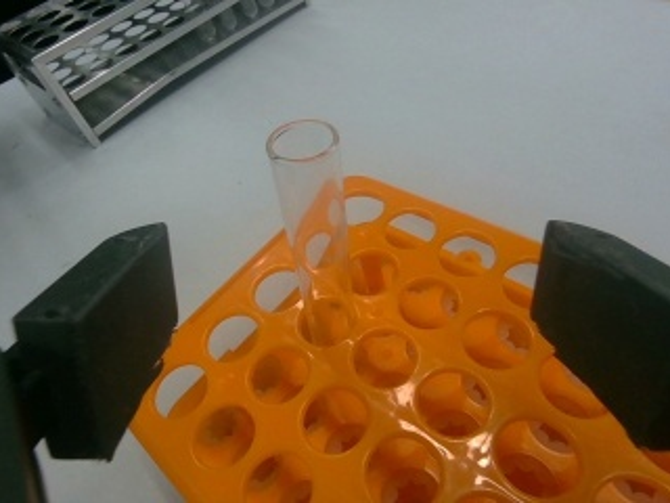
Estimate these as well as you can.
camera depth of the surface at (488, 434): 11 cm
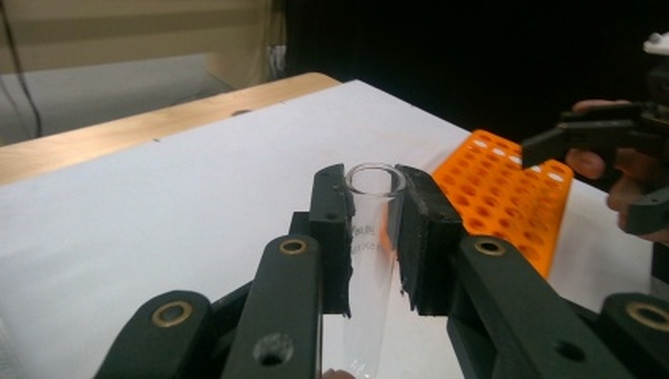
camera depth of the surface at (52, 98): 169 cm
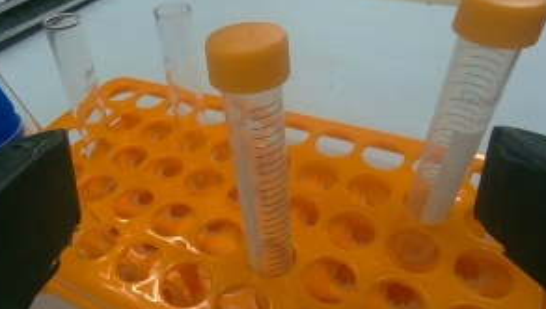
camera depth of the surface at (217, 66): 10 cm
